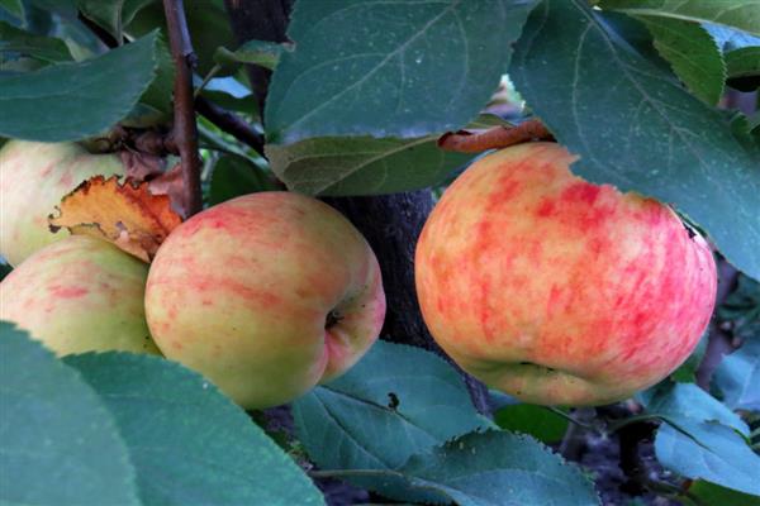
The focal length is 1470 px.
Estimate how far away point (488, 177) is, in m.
0.389
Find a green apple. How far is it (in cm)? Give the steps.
Location: (265, 296)
Edge pixels: (146, 299), (381, 294)
Size in pixels = √((381 - 146)² + (299 - 294)²) = 235 px
Actual size ≈ 6.4 cm
Distance = focal length × actual size / size in pixels = 1470 × 6.4 / 235 = 40.0 cm
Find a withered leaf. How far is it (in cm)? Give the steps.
Location: (118, 214)
Edge pixels: (61, 204), (176, 225)
Size in pixels = √((176 - 61)² + (225 - 204)²) = 117 px
Actual size ≈ 3.5 cm
Distance = focal length × actual size / size in pixels = 1470 × 3.5 / 117 = 44.0 cm
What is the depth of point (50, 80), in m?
0.362
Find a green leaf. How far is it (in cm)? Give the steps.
Location: (361, 163)
Edge pixels: (272, 166), (470, 158)
Size in pixels = √((470 - 272)² + (166 - 158)²) = 198 px
Actual size ≈ 5.9 cm
Distance = focal length × actual size / size in pixels = 1470 × 5.9 / 198 = 43.8 cm
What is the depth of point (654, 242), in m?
0.374
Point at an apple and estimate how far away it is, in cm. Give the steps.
Location: (560, 280)
Edge pixels: (423, 232), (702, 330)
Size in pixels = √((702 - 423)² + (330 - 232)²) = 296 px
Actual size ≈ 7.6 cm
Distance = focal length × actual size / size in pixels = 1470 × 7.6 / 296 = 37.7 cm
